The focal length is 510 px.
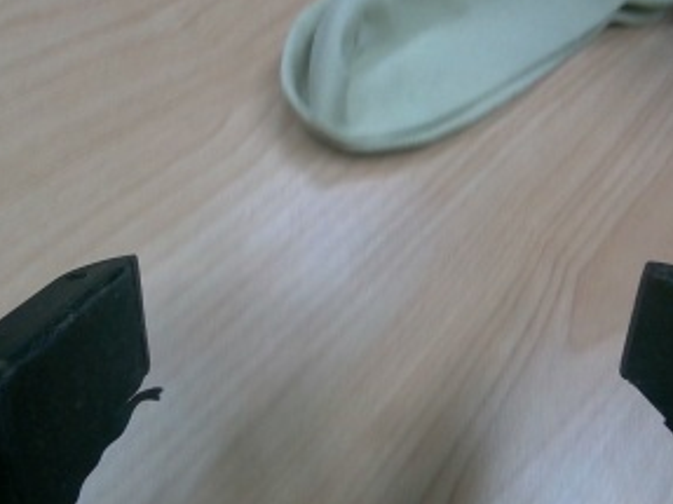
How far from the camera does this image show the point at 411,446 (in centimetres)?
12.3

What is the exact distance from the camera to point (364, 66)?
0.174 m

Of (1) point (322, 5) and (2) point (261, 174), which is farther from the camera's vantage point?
(1) point (322, 5)

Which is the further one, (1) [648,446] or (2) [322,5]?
(2) [322,5]

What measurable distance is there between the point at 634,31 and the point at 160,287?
0.215 meters

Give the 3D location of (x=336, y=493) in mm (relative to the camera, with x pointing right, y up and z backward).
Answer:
(0, -56, -117)

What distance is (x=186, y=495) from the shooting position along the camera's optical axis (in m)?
0.115

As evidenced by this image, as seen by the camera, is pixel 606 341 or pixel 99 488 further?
pixel 606 341

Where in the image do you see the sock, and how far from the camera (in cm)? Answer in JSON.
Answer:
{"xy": [451, 57], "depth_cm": 18.7}

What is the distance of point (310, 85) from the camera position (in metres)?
0.163

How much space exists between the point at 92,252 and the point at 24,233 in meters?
0.022

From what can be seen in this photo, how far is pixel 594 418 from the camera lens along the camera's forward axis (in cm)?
12.9

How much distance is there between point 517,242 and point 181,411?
0.352 ft

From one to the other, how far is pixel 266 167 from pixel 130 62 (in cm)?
7.1

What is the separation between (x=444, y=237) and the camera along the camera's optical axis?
15.5 cm

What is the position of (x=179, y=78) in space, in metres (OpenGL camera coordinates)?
(-0.056, 0.062, -0.184)

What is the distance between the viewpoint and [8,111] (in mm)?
172

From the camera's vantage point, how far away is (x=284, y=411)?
126 millimetres
